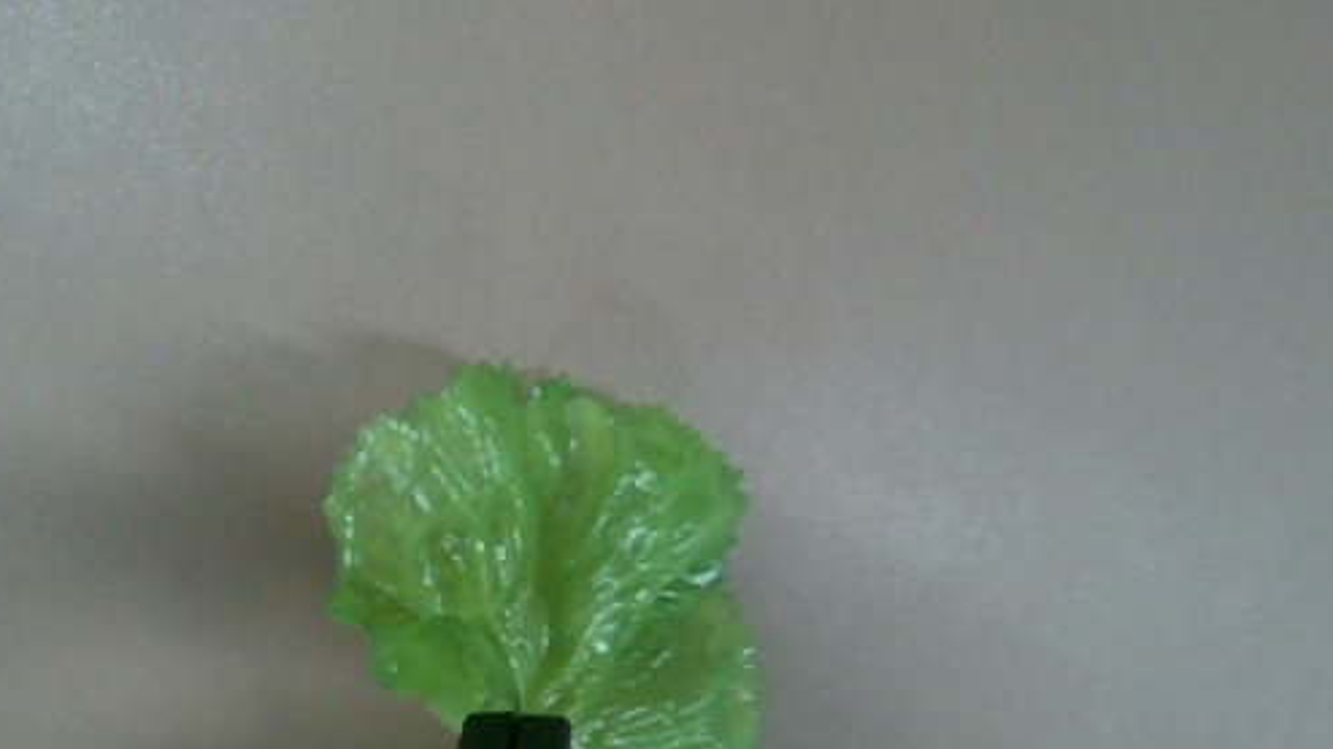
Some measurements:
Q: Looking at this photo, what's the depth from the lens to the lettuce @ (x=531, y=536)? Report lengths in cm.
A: 16.4 centimeters
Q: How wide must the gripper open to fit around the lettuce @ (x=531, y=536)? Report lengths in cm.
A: 5.4 centimeters
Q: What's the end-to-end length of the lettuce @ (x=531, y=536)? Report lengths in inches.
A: 3.2 inches
